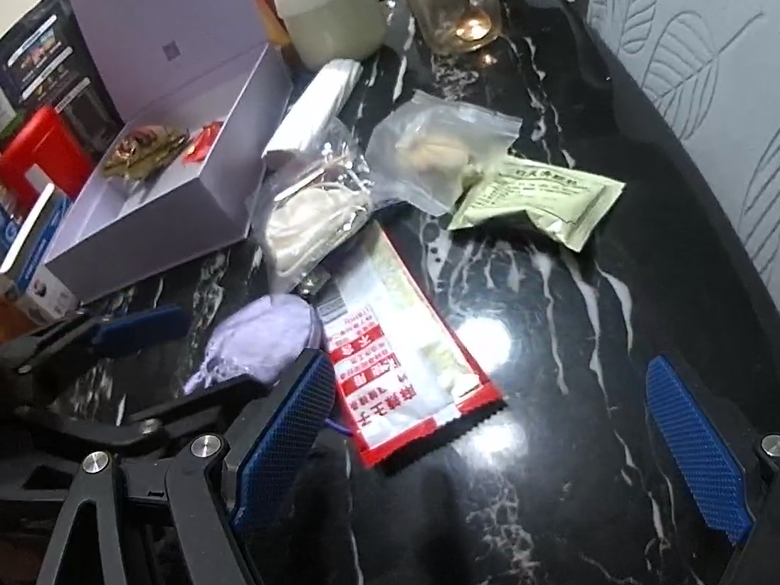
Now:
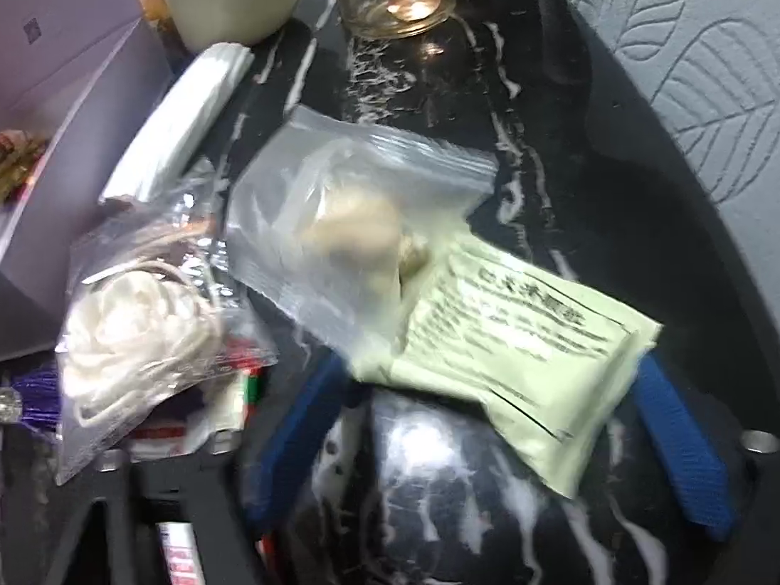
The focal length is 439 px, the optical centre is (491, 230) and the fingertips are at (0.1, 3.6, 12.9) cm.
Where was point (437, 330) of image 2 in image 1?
[494, 197]
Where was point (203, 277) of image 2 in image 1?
[355, 184]
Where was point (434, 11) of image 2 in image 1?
[487, 32]
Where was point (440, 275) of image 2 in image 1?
[491, 179]
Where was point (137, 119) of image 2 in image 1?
[277, 111]
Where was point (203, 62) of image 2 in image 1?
[328, 71]
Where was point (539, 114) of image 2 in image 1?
[557, 88]
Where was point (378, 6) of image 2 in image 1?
[448, 31]
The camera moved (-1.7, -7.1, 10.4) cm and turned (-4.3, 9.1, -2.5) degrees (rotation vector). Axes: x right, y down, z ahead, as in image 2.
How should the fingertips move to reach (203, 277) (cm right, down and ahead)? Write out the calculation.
Same point in image 1: (355, 184)
Lens distortion: too large to triangulate
Depth ≈ 13.5 cm
Right of the camera ≈ -10.6 cm
Down from the camera ≈ 1.7 cm
From the fingertips = (right, down, depth) - fingertips = (-10.6, 1.7, 13.5) - (0.1, 3.6, 12.9) = (-10.7, -1.9, 0.6) cm
Is that point where the fingertips would close? no
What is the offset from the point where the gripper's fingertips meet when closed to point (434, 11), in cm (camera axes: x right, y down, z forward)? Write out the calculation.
Same point in image 1: (487, 32)
Lens distortion: significant, but it mostly cancels in the depth
Corrected for the turn = (487, 32) rotated by (4.3, -9.1, 2.5) degrees = (425, -14)
Parallax in y = -14 - 11 = -25 px
Pixels from centre = -14 - 230 = -244 px
Depth = (focal length * move down - pixels from centre * move ahead) / parallax = (439 * (-7.1) - (-244) * 10.4) / (-25) = (-3116.9 - (-2537.6)) / (-25) = -579.3 / (-25) = 23.2 cm
Right of the camera ≈ -3.3 cm
Down from the camera ≈ -12.8 cm
From the fingertips = (right, down, depth) - fingertips = (-3.3, -12.8, 23.2) - (0.1, 3.6, 12.9) = (-3.4, -16.4, 10.3) cm
Is that point where the fingertips would close? no
